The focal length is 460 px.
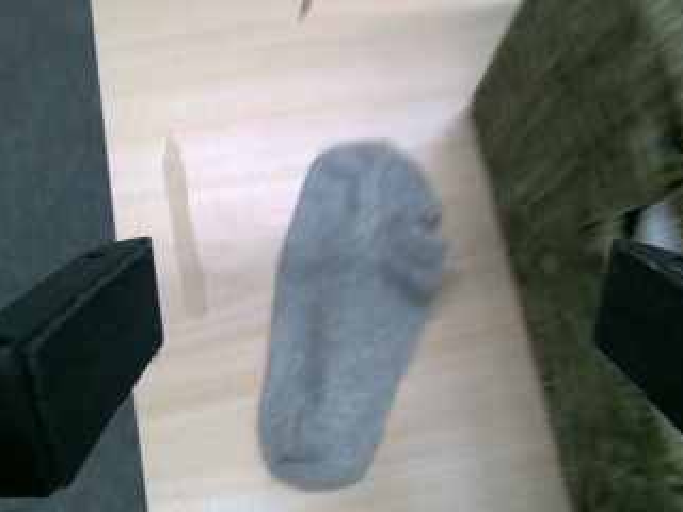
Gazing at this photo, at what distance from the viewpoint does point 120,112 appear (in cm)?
22.9

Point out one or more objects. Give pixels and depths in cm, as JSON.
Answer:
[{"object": "grey sock", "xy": [355, 321], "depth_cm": 21.1}, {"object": "basket wall", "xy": [579, 214], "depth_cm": 15.9}]

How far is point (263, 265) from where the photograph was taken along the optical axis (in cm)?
21.6

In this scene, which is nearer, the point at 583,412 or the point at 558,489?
the point at 583,412

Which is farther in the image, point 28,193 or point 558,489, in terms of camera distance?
point 28,193

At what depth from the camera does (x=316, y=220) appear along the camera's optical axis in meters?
0.220

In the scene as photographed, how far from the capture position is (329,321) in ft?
0.689

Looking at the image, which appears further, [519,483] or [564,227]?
[519,483]

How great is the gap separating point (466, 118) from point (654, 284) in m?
0.174

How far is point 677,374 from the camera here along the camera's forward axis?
76mm

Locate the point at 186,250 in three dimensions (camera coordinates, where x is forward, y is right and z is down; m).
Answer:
(0.215, -0.072, -0.002)

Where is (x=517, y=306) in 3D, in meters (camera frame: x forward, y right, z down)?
(0.216, 0.083, 0.024)

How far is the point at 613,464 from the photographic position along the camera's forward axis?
164 mm

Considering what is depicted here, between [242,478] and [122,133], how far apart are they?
171mm

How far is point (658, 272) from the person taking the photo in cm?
7.9

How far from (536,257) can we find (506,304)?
0.105 ft

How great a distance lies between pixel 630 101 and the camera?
0.126m

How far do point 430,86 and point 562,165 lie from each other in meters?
0.099
